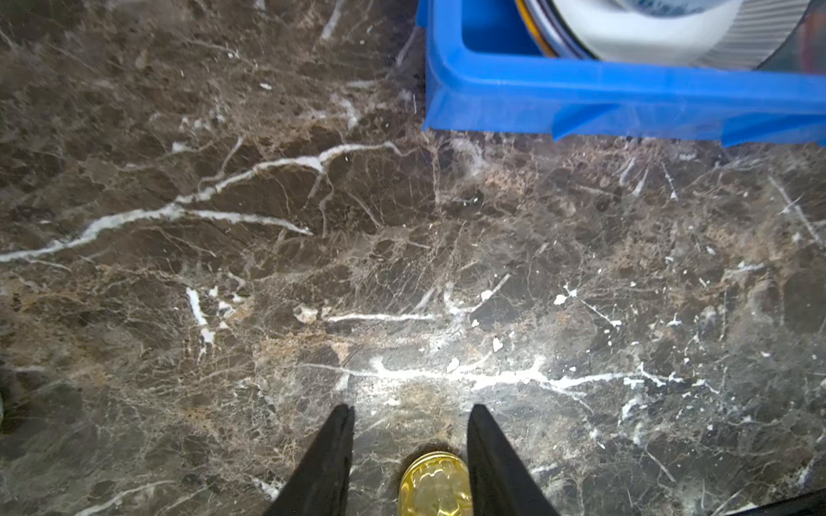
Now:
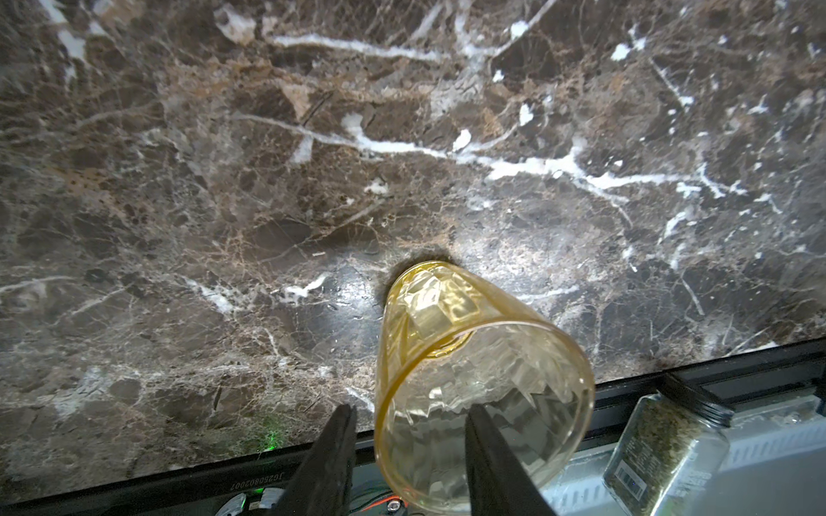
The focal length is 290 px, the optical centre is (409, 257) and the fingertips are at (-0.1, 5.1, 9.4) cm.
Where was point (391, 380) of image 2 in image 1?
out of view
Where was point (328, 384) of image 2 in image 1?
out of view
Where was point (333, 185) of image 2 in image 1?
[361, 403]
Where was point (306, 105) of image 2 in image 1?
[346, 354]
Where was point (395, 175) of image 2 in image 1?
[405, 392]
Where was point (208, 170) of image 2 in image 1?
[277, 400]
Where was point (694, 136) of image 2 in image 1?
[628, 345]
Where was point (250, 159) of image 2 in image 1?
[306, 391]
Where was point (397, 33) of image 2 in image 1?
[406, 306]
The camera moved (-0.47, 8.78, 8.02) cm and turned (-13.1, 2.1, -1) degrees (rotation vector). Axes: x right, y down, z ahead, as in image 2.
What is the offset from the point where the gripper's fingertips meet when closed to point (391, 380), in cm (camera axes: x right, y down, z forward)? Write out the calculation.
In image 1: out of view, so can't triangulate
Depth by eye ≈ 8.8 cm
Right of the camera ≈ -0.5 cm
Down from the camera ≈ 3.5 cm
From the fingertips = (right, down, depth) - fingertips = (-0.5, 3.5, 8.8) - (-0.1, 5.1, 9.4) = (-0.4, -1.6, -0.6) cm
If I closed now, would that point be between the fingertips? maybe
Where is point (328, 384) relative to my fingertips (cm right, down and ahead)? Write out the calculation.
In image 1: out of view, so can't triangulate
Depth by eye ≈ 19.4 cm
Right of the camera ≈ -5.5 cm
Down from the camera ≈ 7.9 cm
From the fingertips = (right, down, depth) - fingertips = (-5.5, 7.9, 19.4) - (-0.1, 5.1, 9.4) = (-5.4, 2.8, 10.0) cm
If I closed now, would that point be between the fingertips? no
